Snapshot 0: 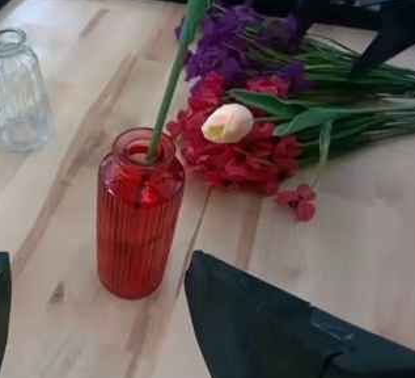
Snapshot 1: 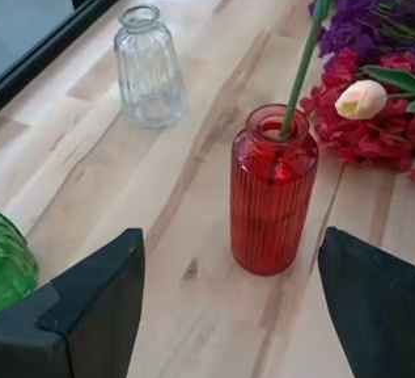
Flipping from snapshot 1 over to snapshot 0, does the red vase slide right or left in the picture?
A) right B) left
B)

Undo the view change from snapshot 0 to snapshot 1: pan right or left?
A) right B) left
A)

